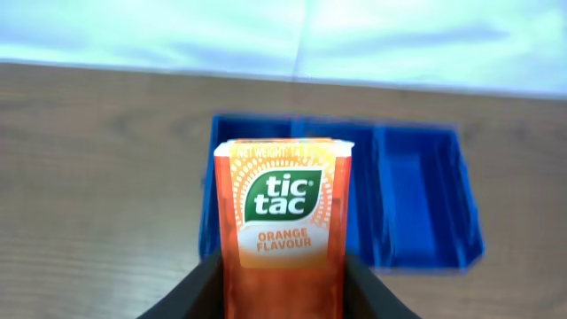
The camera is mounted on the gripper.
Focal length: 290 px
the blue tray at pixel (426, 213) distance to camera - 39 centimetres
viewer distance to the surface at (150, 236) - 35 centimetres
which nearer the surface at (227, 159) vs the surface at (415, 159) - the surface at (227, 159)
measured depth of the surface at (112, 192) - 37 centimetres
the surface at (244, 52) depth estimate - 40 centimetres
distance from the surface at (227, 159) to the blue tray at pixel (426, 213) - 39 centimetres
